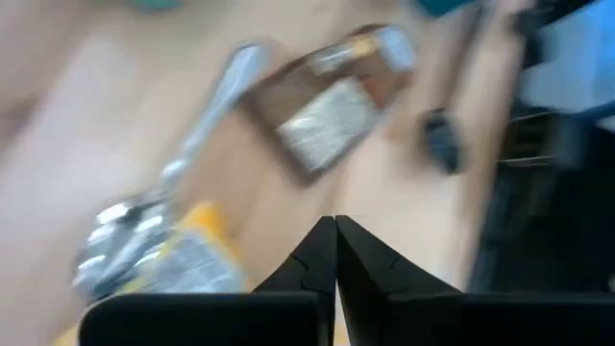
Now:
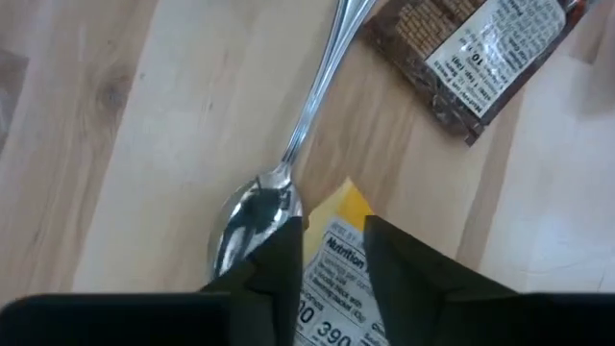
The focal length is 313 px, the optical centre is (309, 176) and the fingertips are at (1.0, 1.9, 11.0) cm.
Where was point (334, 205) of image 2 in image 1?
[191, 216]
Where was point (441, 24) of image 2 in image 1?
[293, 103]
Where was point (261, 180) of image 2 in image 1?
[138, 195]
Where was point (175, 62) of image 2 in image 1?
[82, 104]
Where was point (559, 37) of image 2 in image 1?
[371, 123]
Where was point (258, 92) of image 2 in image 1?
[150, 129]
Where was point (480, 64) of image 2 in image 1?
[318, 134]
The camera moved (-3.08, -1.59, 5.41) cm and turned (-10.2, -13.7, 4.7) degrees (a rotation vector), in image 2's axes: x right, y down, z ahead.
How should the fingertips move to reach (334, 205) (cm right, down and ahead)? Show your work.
Match in image 1: (191, 216)
Lens distortion: small
With the camera's turn undone = (191, 216) rotated by (10.2, 13.7, -4.7) degrees = (273, 165)
Disparity in x = 273 − 334 = -61 px
Pixels from centre = 273 − 309 = -36 px
Depth = (focal length × move right − pixels from centre × move ahead) ÷ disparity = (313 × (-3.08) − (-36) × 5.41) ÷ (-61) = (-964.04 − (-194.76)) ÷ (-61) = -769.28 ÷ (-61) = 12.6 cm
Right of the camera = (x − centre x) × depth ÷ focal length = (334 − 309) × 12.6 ÷ 313 = 1.0 cm
Down from the camera = (y − centre y) × depth ÷ focal length = (205 − 176) × 12.6 ÷ 313 = 1.2 cm
Offset = (right, down, depth) − fingertips = (1.0, 1.2, 12.6) − (1.0, 1.9, 11.0) = (0.0, -0.7, 1.6) cm
Between the fingers? no
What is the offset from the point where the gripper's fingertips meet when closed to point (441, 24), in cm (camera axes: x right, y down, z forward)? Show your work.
Match in image 1: (293, 103)
Lens distortion: small
With the camera's turn undone = (293, 103) rotated by (10.2, 13.7, -4.7) degrees = (361, 38)
Disparity in x = 361 − 441 = -80 px
Pixels from centre = 361 − 309 = 52 px
Depth = (focal length × move right − pixels from centre × move ahead) ÷ disparity = (313 × (-3.08) − 52 × 5.41) ÷ (-80) = (-964.04 − 281.32) ÷ (-80) = -1245.36 ÷ (-80) = 15.6 cm
Right of the camera = (x − centre x) × depth ÷ focal length = (441 − 309) × 15.6 ÷ 313 = 6.6 cm
Down from the camera = (y − centre y) × depth ÷ focal length = (24 − 176) × 15.6 ÷ 313 = -7.6 cm
Offset = (right, down, depth) − fingertips = (6.6, -7.6, 15.6) − (1.0, 1.9, 11.0) = (5.6, -9.5, 4.6) cm
Between the fingers? no
